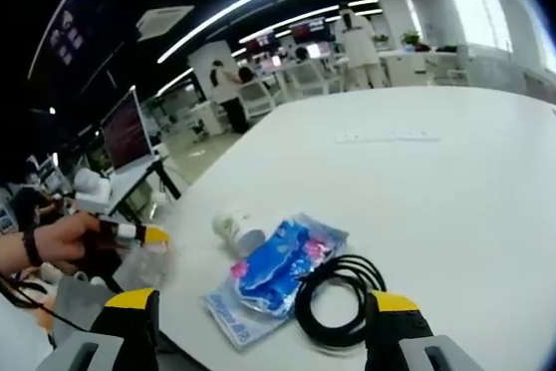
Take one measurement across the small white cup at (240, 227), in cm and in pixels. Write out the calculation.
Real span ≈ 5.6 cm
Edge pixels: (226, 242), (249, 218)
Apparent span = √((249 - 226)² + (242 - 218)²) = 33 px
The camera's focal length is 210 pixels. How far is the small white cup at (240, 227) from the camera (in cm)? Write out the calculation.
Distance from the camera = focal length · real span / apparent span = 210 · 5.6 / 33 = 35.6 cm
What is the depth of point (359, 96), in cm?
83.0
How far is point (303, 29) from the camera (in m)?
2.500
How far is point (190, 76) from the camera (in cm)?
416.5
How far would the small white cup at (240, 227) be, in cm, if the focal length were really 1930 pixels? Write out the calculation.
Distance from the camera = focal length · real span / apparent span = 1930 · 5.6 / 33 = 327.5 cm
